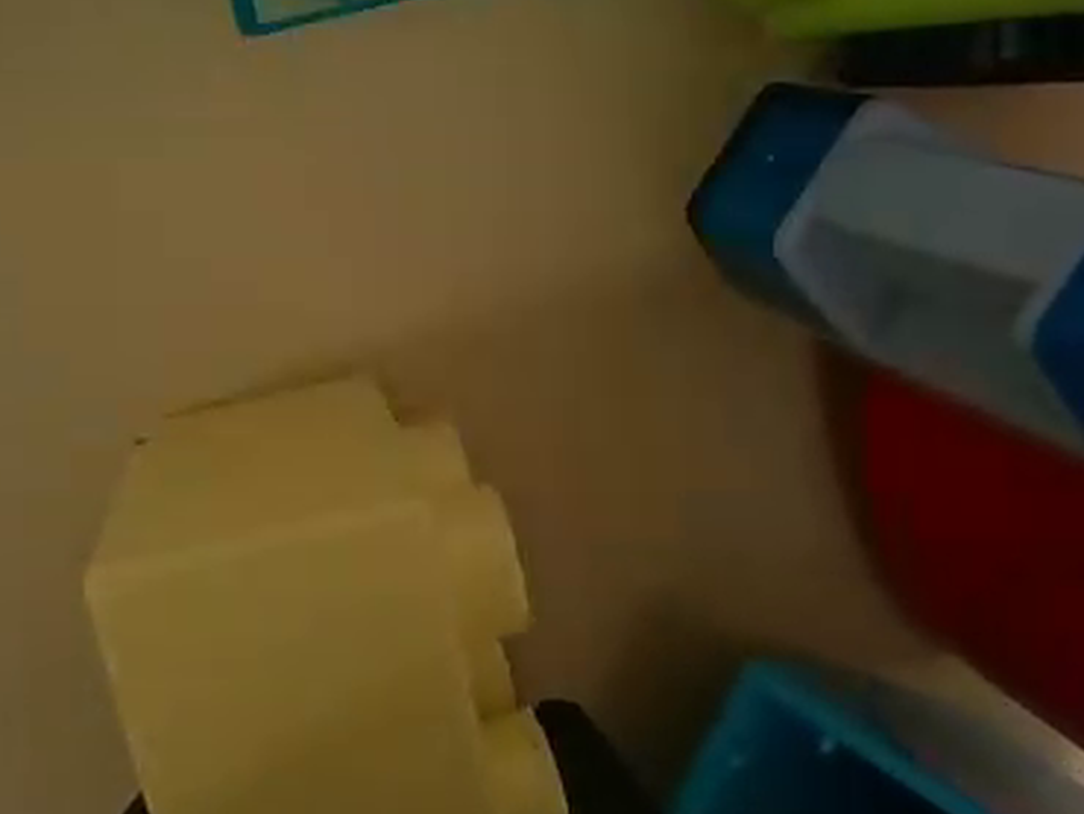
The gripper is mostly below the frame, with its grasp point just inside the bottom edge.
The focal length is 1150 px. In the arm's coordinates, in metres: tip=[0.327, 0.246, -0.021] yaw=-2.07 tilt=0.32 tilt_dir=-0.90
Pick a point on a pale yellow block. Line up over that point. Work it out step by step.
Pale yellow block: at (309, 674)
Going straight down, the gripper lands at: (382, 777)
Gap right in the image ≈ -0.007 m
Gap up in the image ≈ 0.022 m
Image right, in the arm's axes = (cos(yaw), sin(yaw)) = (cos(-2.07), sin(-2.07)) = (-0.479, -0.878)
Image up, in the arm's axes = (-sin(yaw), cos(yaw)) = (0.878, -0.479)
Move = gap right · image right + gap up · image up = -0.007 · (-0.479, -0.878) + 0.022 · (0.878, -0.479) = (0.023, -0.004) m
Goal = tip + move = (0.327, 0.246) + (0.023, -0.004) = (0.350, 0.242) m
Distance to move = √(0.023² + (-0.004)²) = 0.023 m
Already lined up (within 0.02 m)? 0.023 ≥ 0.02, so no
